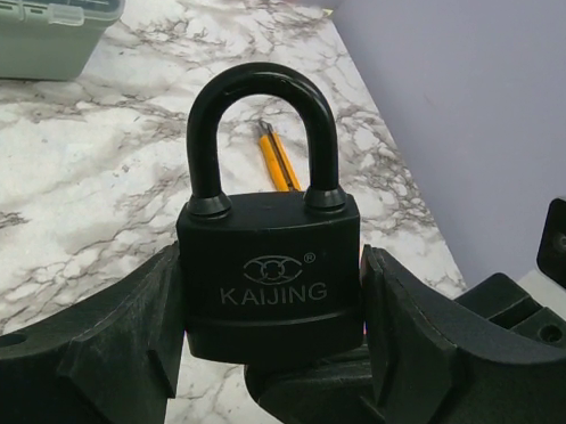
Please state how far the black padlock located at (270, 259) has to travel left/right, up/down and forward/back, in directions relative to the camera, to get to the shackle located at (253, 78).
0.4 centimeters left; 4.7 centimeters up; 1.0 centimeters back
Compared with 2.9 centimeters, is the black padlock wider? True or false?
true
